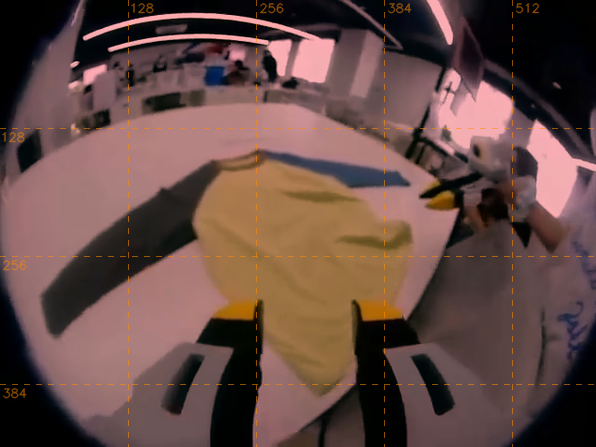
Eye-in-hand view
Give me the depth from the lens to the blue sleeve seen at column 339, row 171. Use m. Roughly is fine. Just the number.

0.49

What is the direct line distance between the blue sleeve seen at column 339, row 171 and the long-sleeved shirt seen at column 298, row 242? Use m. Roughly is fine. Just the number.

0.28

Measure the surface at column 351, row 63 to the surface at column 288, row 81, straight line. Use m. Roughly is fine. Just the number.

1.87

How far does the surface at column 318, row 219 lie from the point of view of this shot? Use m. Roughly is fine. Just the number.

0.33

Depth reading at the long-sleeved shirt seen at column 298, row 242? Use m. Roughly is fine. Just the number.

0.28

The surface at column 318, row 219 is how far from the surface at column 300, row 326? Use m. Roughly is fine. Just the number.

0.18

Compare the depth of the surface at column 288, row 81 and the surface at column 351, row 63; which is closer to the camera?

surface at column 288, row 81

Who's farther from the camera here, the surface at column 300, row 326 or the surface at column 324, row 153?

surface at column 324, row 153

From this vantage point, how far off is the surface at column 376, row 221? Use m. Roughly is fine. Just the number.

0.35

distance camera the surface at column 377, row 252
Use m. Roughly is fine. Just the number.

0.30

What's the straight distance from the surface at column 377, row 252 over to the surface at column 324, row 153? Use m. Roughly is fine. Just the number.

0.38

